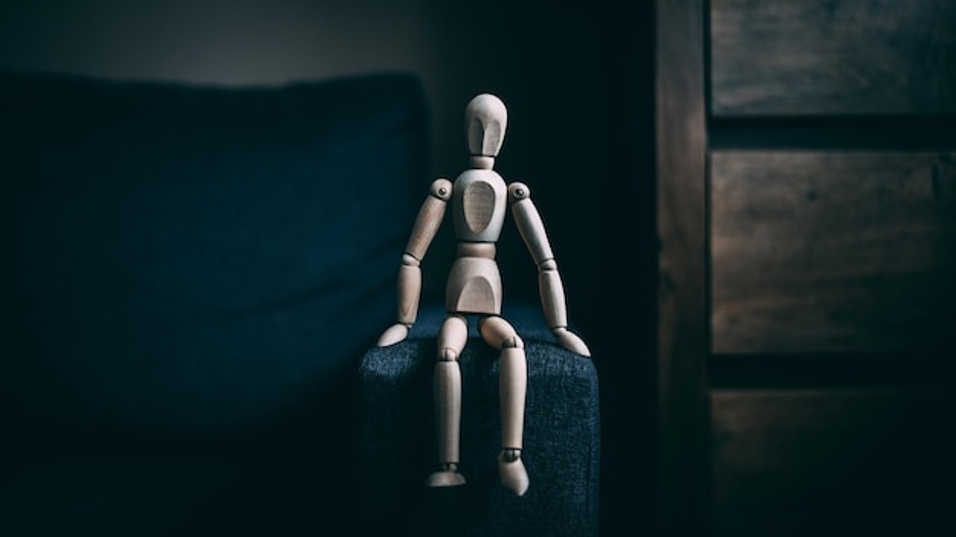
The wooden mannequin sits 0.560 meters from the camera.
